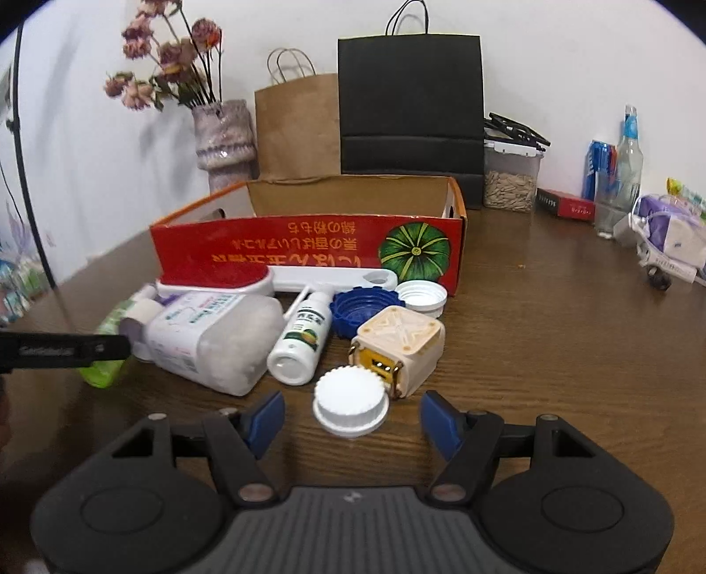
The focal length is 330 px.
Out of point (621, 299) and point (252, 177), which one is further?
point (252, 177)

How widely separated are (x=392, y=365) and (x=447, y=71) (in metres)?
0.515

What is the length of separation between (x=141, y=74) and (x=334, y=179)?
750 millimetres

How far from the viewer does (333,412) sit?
16.2 centimetres

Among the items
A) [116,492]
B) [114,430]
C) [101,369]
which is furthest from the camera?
[101,369]

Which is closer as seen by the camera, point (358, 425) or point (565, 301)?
point (358, 425)

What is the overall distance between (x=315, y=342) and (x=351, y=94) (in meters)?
0.498

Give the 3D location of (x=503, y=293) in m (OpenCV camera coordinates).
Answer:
(0.136, -0.023, 0.280)

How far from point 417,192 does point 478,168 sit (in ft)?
0.504

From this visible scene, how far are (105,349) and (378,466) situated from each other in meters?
0.182

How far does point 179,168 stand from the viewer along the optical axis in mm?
751

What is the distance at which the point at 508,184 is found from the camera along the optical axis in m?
0.505

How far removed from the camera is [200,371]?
176mm

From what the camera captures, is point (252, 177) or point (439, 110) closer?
point (439, 110)

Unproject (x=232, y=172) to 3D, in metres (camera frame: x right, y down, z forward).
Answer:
(-0.264, -0.314, 0.624)

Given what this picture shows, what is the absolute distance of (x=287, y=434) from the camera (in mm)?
167

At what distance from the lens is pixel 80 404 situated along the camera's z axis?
0.590 feet

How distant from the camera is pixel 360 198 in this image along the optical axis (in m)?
0.465

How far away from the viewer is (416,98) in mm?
458

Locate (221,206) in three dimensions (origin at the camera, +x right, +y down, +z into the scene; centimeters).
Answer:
(-19.4, -16.3, 43.2)

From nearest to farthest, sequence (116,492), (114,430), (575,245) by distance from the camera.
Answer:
(116,492) < (114,430) < (575,245)

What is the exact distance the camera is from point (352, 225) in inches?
10.25

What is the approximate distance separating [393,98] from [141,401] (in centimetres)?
55.8
